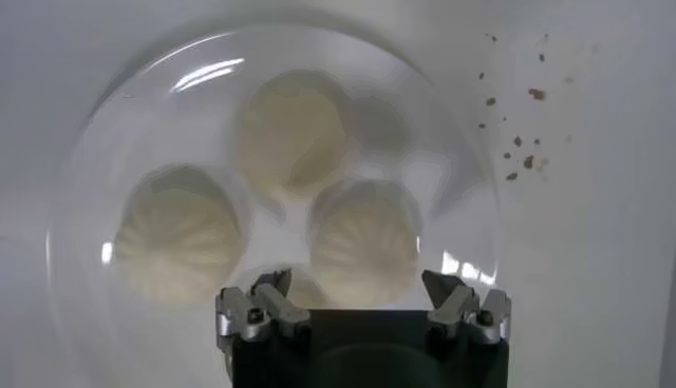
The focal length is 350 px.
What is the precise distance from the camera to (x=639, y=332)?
32.2 cm

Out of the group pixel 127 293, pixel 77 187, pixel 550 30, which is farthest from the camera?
pixel 550 30

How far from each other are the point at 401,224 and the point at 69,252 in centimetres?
23.4

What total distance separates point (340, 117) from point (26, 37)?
0.732 ft

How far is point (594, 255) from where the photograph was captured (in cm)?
30.9

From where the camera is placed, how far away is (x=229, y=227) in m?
0.24

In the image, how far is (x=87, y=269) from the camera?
0.24 meters

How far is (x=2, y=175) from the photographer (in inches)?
9.65

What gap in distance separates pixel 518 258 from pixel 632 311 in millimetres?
127

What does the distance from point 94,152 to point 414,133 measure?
0.730ft

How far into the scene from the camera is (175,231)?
217 millimetres

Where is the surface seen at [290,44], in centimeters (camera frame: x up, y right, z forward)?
(10.6, -3.5, 24.1)

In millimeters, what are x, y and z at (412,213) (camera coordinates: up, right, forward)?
(-12, 56, 279)

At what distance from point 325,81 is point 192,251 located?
0.15m

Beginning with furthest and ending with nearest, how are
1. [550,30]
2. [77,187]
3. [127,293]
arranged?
[550,30] > [127,293] > [77,187]

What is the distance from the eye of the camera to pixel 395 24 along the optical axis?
270mm

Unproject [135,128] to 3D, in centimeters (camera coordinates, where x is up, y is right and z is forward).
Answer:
(4.7, -13.9, 23.5)

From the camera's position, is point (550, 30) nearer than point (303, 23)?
No

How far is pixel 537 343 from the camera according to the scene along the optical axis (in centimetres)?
31.2

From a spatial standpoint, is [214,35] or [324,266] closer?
[214,35]

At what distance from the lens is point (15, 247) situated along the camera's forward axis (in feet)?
0.82

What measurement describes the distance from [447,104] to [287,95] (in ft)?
0.38
